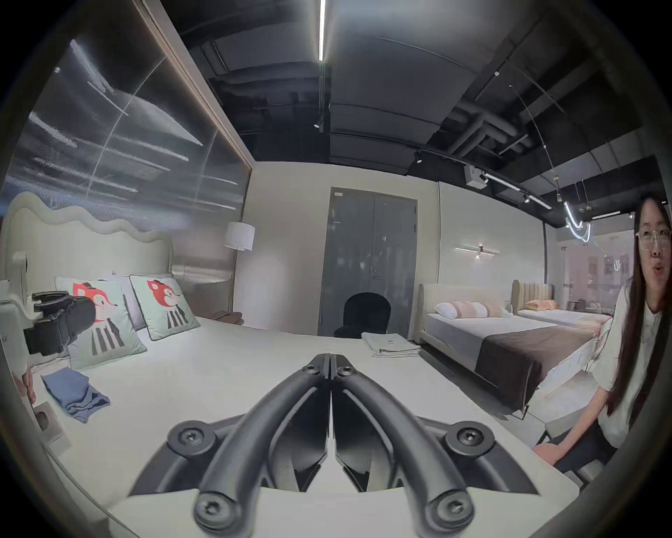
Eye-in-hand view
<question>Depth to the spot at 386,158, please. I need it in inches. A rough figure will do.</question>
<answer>about 106 in</answer>
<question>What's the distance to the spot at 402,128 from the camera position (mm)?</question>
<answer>about 1946 mm</answer>
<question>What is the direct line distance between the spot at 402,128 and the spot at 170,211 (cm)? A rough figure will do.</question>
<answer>about 266 cm</answer>
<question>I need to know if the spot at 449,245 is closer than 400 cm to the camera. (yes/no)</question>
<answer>yes</answer>
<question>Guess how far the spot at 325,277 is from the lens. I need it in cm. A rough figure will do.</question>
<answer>about 294 cm</answer>
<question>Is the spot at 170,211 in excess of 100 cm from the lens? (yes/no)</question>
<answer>yes</answer>
